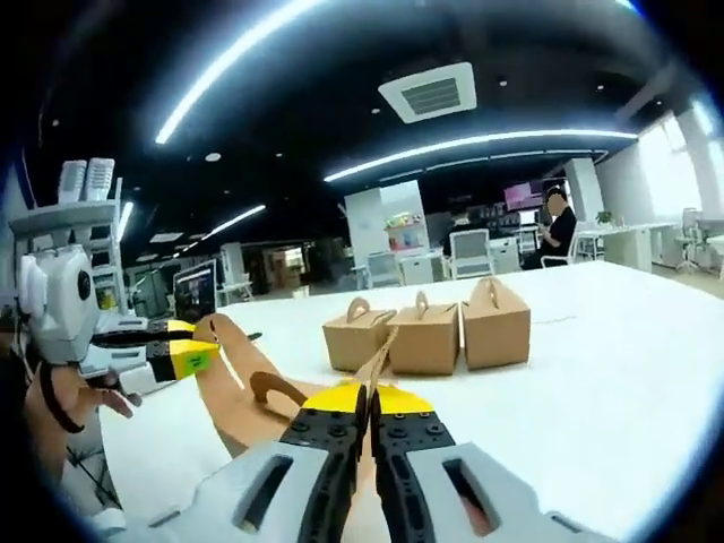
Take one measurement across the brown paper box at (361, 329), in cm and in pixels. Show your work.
Real span: about 12.2 cm
Opposite edges: (329, 358), (381, 311)
Span in pixels = sqrt((381 - 329)^2 + (358 - 311)^2) = 70 px
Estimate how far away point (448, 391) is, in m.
0.267
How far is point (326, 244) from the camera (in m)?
5.316
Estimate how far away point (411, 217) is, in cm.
406.7
